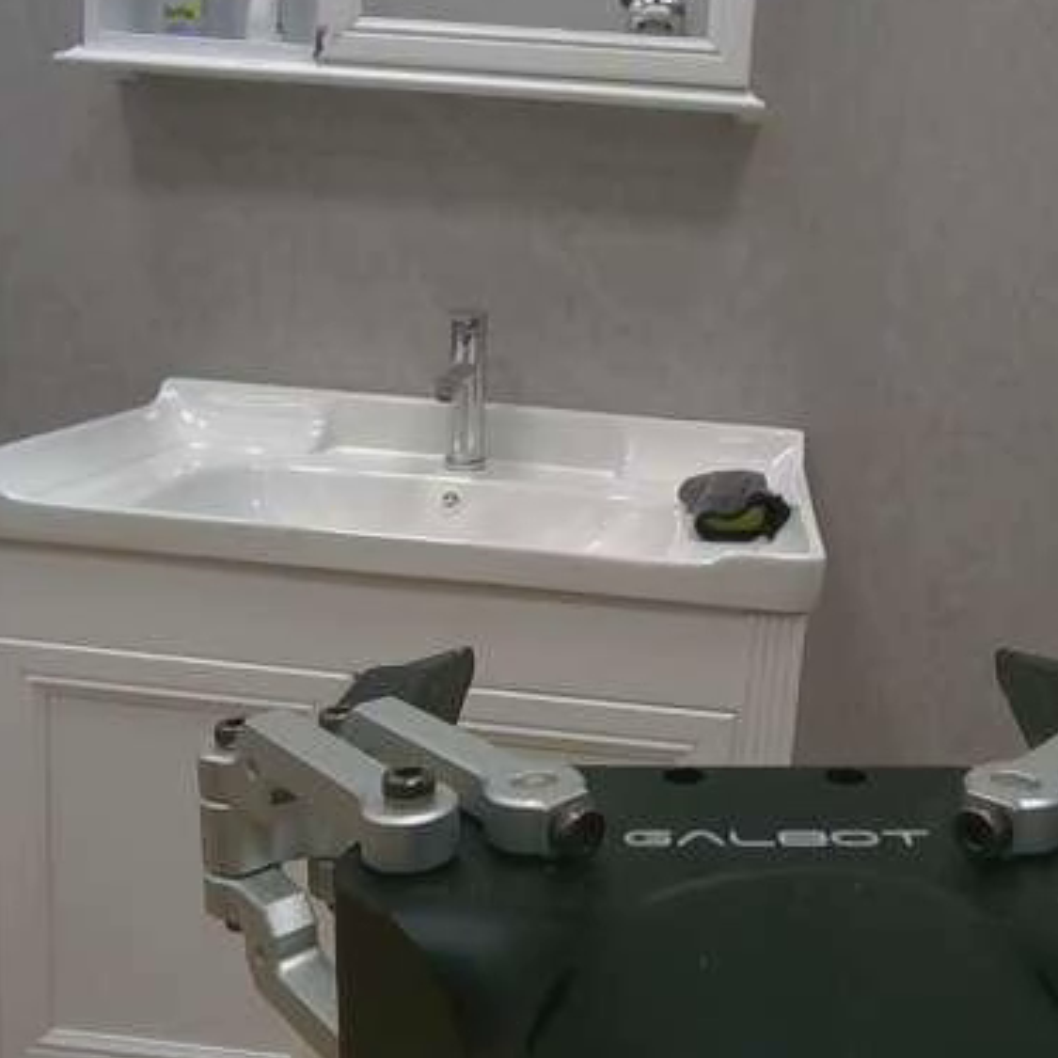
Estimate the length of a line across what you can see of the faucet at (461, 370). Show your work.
Real size: about 18.6 cm
Edges: (461, 311), (461, 469)
Size in the image = 469 - 311 = 158 px
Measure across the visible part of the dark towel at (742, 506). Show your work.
Real size: about 10.3 cm
Edges: (686, 506), (788, 506)
Size in the image = 788 - 686 = 102 px
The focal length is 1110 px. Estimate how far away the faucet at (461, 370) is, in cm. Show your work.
Depth = focal length * real size / size in the image = 1110 * 18.6 / 158 = 130.7 cm
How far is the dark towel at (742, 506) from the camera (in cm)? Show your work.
Depth = focal length * real size / size in the image = 1110 * 10.3 / 102 = 112.1 cm
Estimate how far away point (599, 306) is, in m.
1.328
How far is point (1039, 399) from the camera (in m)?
1.309
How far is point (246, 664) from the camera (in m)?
0.942
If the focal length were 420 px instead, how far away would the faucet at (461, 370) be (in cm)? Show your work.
Depth = focal length * real size / size in the image = 420 * 18.6 / 158 = 49.4 cm
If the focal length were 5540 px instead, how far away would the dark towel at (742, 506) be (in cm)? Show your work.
Depth = focal length * real size / size in the image = 5540 * 10.3 / 102 = 559.4 cm
